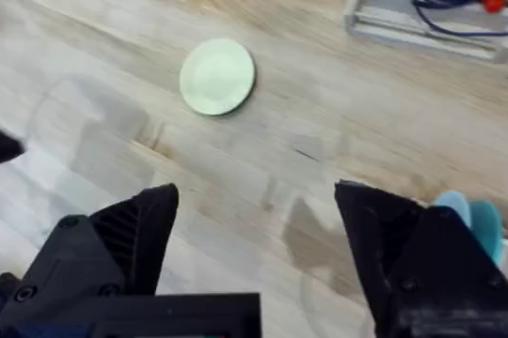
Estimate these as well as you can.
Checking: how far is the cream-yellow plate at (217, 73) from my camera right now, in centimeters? 49.9cm.
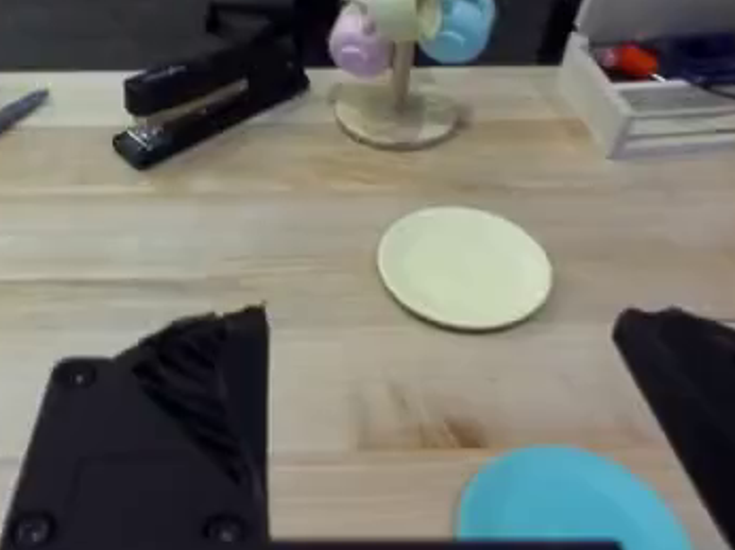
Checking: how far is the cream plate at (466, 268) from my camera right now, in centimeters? 52.6cm.
